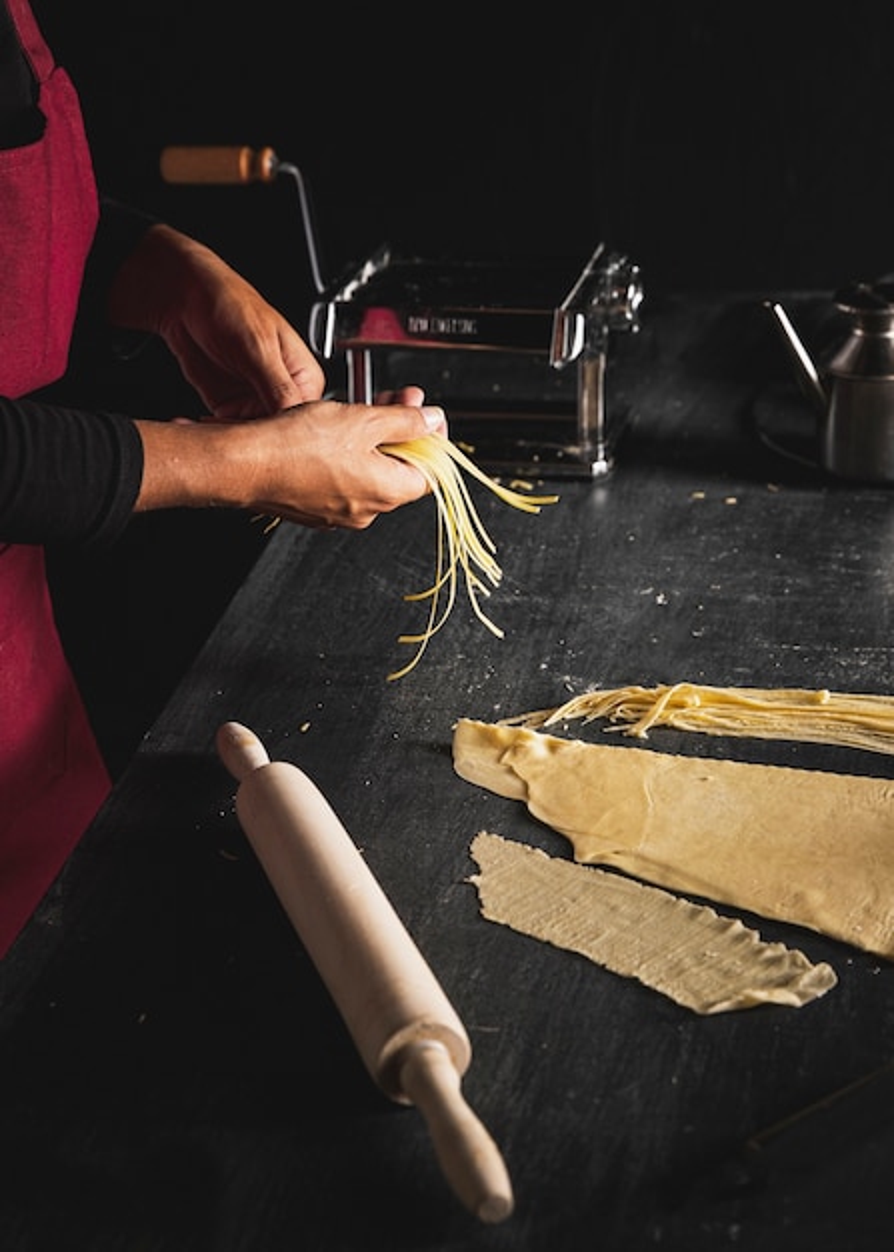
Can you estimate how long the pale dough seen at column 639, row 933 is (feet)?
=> 0.7 ft
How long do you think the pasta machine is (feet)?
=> 1.4 ft
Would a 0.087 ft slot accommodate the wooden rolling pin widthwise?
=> no
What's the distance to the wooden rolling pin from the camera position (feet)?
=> 4.0 ft
